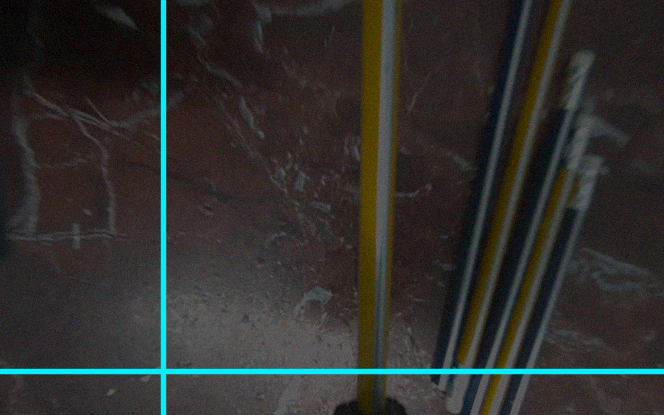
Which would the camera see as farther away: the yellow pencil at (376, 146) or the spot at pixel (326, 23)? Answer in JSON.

{"estimate": "spot at pixel (326, 23)"}

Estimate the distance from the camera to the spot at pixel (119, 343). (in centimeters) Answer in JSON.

{"estimate_cm": 15.7}

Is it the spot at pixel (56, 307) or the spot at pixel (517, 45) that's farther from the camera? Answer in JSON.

{"estimate": "spot at pixel (56, 307)"}

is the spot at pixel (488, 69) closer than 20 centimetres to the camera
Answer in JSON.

{"estimate": true}

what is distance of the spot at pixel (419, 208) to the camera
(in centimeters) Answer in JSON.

{"estimate_cm": 14.1}

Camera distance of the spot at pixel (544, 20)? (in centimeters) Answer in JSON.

{"estimate_cm": 12.9}

